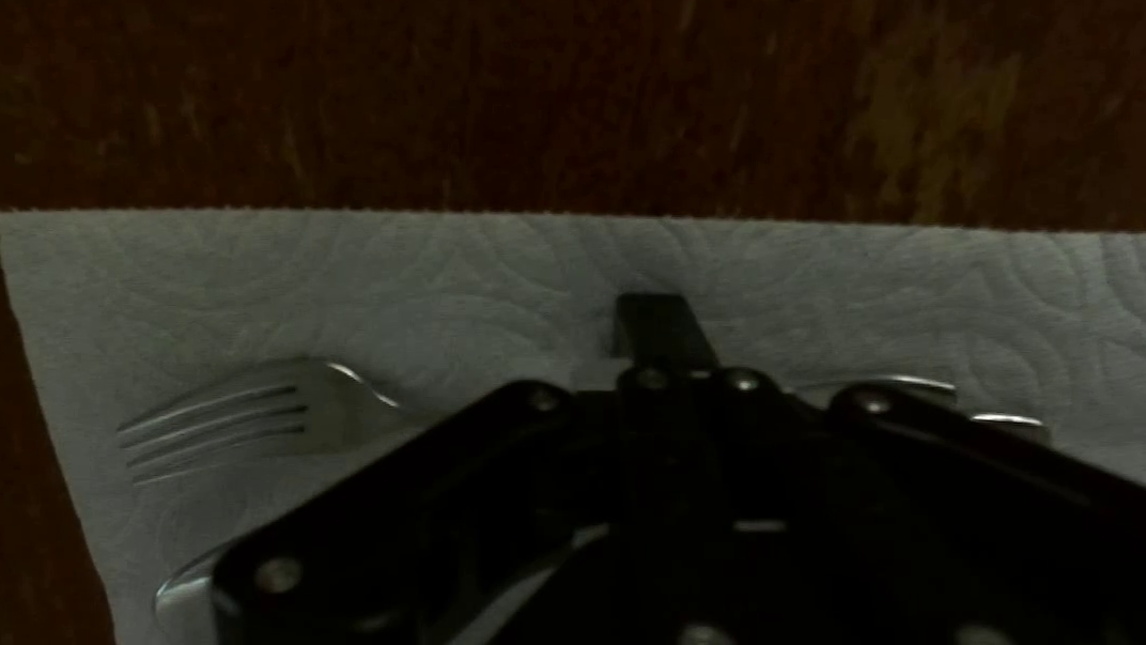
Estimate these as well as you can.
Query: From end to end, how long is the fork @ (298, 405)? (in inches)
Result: approx. 2.5 in
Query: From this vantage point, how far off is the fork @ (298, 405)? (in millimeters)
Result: approx. 176 mm
